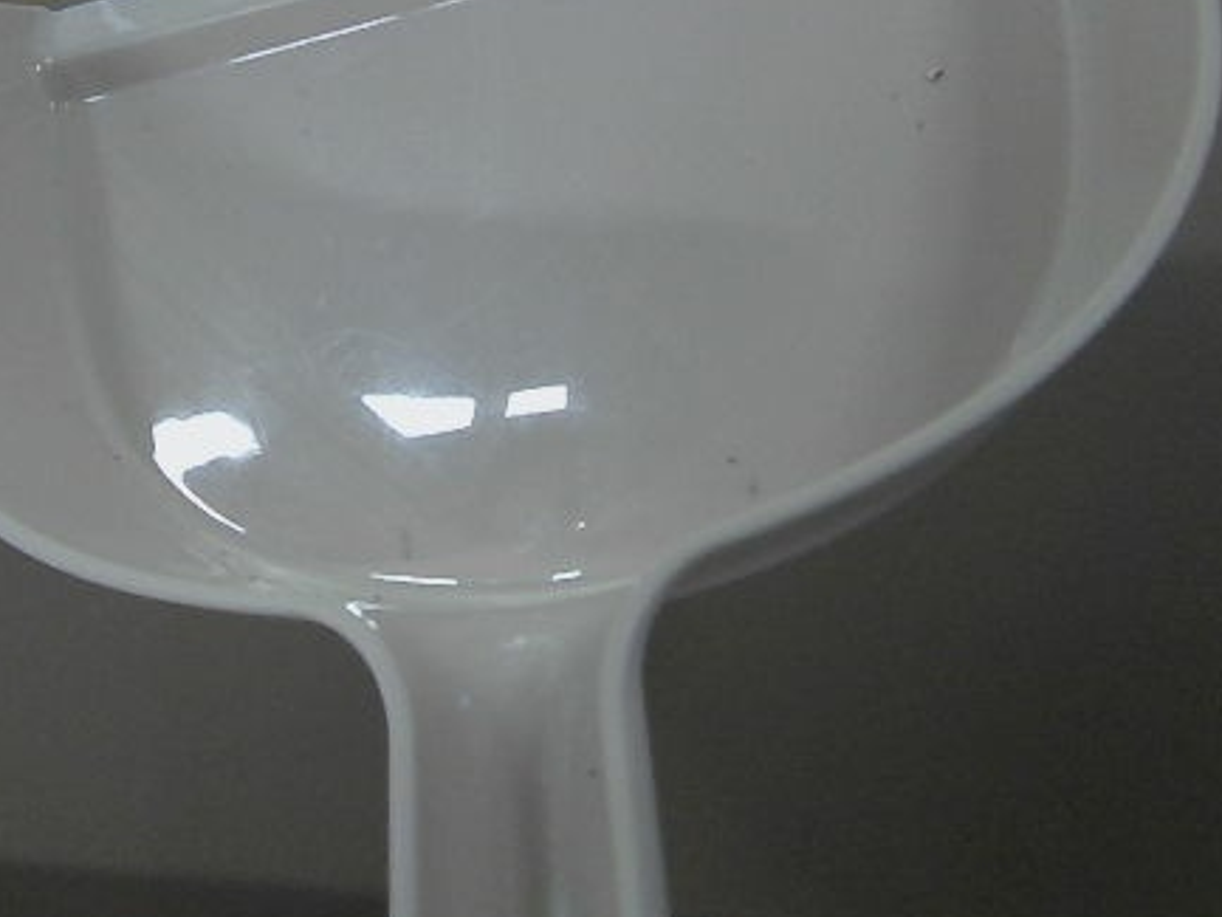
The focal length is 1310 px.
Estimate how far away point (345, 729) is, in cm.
36.7
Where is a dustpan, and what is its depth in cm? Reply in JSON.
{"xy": [458, 283], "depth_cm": 25.2}
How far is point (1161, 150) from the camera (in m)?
0.195
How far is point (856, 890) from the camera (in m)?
0.342
